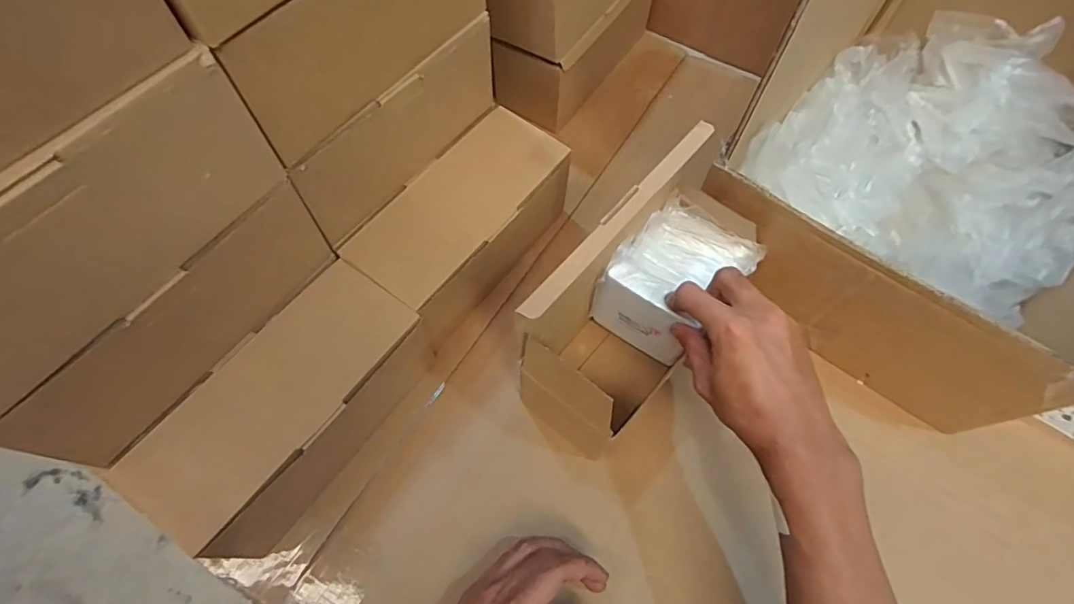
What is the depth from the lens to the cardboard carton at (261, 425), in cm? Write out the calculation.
Opposite edges: (149, 519), (388, 292)
Actual size parallel to the image plane ≈ 26.6 cm
Size in the image = √((388 − 149)² + (519 − 292)²) = 330 px
Focal length ≈ 510 px
Depth = focal length × actual size ÷ size in the image = 510 × 26.6 ÷ 330 = 41.1 cm
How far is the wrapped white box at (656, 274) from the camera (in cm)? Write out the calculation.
Opposite edges: (729, 209), (618, 337)
Actual size parallel to the image plane ≈ 15.1 cm
Size in the image = √((729 − 618)² + (337 − 209)²) = 169 px
Depth = focal length × actual size ÷ size in the image = 510 × 15.1 ÷ 169 = 45.6 cm
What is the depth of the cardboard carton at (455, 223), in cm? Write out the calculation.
Opposite edges: (542, 131), (392, 295)
Actual size parallel to the image plane ≈ 21.1 cm
Size in the image = √((542 − 392)² + (295 − 131)²) = 222 px
Depth = focal length × actual size ÷ size in the image = 510 × 21.1 ÷ 222 = 48.5 cm
